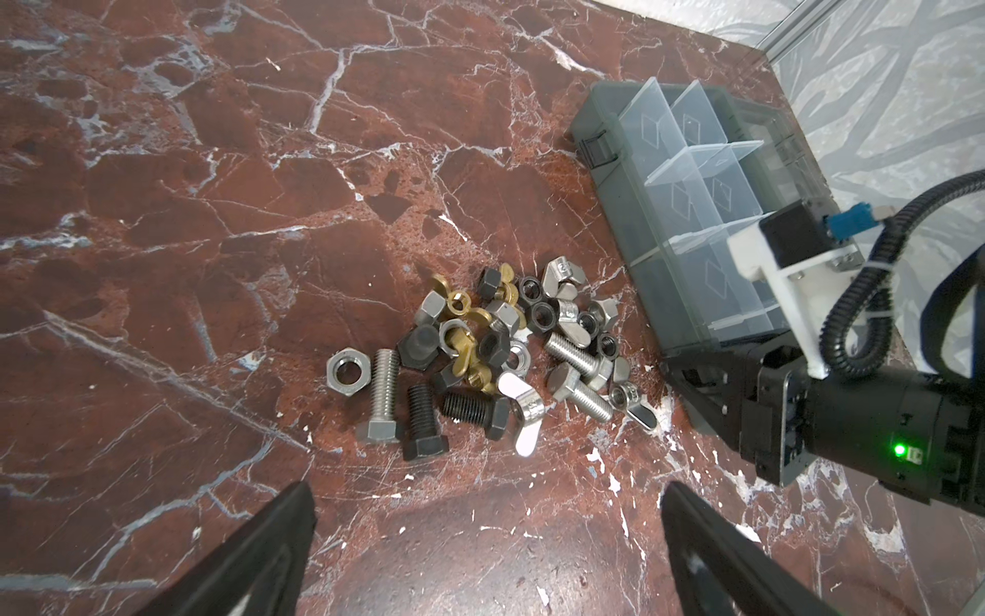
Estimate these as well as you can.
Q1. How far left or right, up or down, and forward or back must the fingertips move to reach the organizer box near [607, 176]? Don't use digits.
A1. right by one hundred six millimetres; up by forty-six millimetres; forward by two hundred sixty-two millimetres

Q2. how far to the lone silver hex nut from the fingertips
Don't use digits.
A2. one hundred forty-five millimetres

